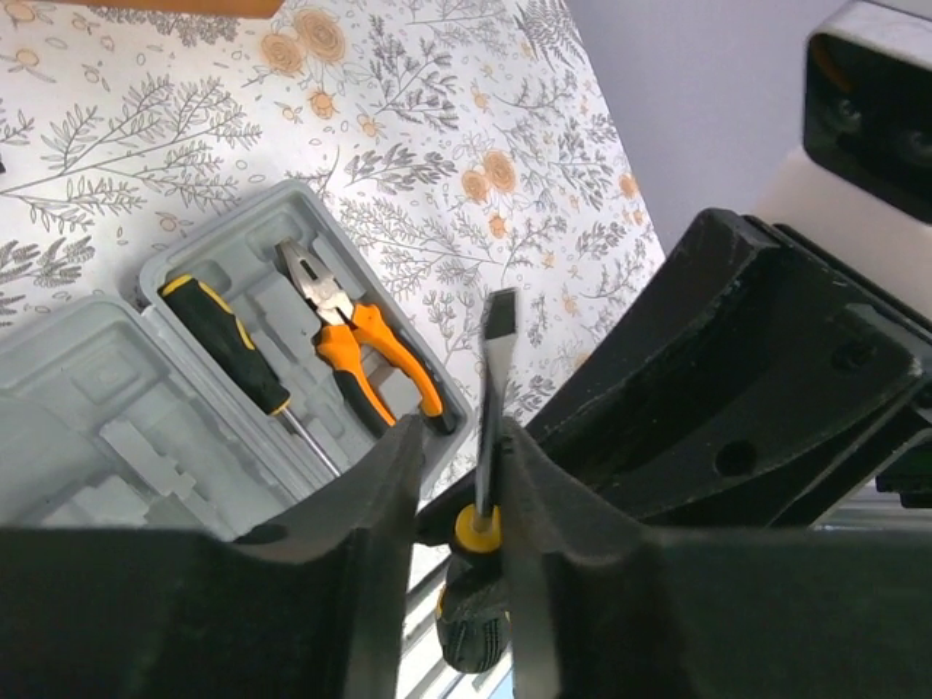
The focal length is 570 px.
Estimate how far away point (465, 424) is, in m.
0.390
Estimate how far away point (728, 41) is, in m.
0.602
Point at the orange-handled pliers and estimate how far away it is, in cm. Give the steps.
Position in the image: (351, 324)
Edge pixels: (329, 364), (385, 323)
Size in pixels = sqrt((385 - 329)^2 + (364 - 323)^2) = 69 px
True size: about 4.4 cm
Distance = focal length * true size / size in pixels = 570 * 4.4 / 69 = 36.3 cm
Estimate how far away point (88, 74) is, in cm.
29.0
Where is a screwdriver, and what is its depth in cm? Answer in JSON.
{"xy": [198, 306], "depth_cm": 27.8}
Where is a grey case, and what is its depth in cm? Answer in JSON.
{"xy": [127, 430], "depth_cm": 25.7}
